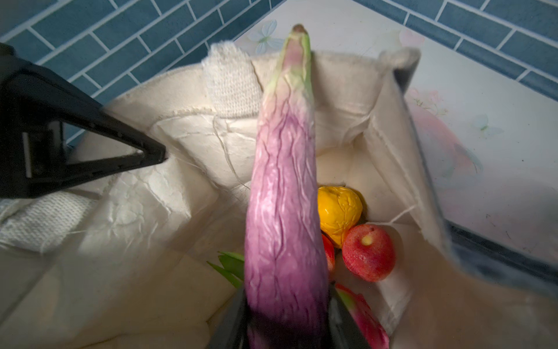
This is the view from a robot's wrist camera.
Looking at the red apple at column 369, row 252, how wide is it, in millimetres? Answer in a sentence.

I'd estimate 57 millimeters.

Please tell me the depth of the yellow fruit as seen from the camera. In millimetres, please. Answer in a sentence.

I'd estimate 242 millimeters.

